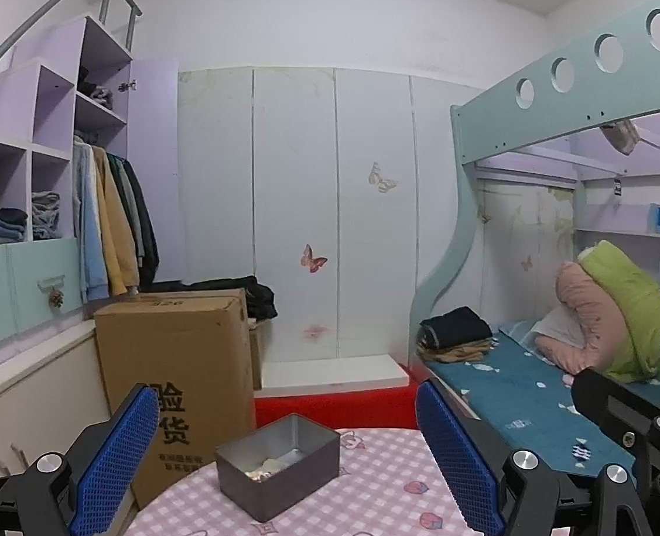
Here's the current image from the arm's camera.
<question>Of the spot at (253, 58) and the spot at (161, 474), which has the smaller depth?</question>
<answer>the spot at (161, 474)</answer>
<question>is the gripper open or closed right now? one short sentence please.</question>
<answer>the gripper is open.</answer>
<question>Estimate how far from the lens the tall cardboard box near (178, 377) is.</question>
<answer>0.96 m</answer>
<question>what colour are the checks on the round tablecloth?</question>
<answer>pink and white</answer>
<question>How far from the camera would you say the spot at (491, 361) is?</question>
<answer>1.52 m</answer>
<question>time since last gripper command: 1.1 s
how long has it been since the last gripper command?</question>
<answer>1.1 s</answer>
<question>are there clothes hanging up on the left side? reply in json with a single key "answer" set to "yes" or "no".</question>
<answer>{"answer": "yes"}</answer>
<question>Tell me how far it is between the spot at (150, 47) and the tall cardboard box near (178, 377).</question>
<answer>1.66 m</answer>
